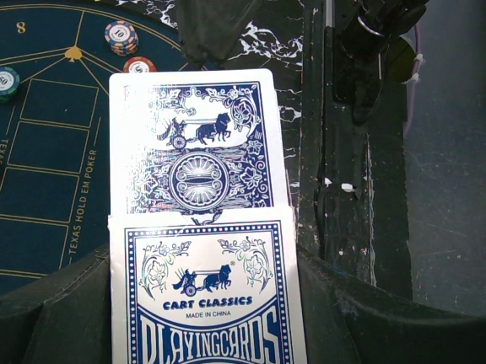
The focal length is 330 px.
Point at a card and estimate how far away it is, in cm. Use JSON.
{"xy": [196, 135], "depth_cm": 12.3}
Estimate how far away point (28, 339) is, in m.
0.06
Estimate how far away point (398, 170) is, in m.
0.47
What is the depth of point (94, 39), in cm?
45.5
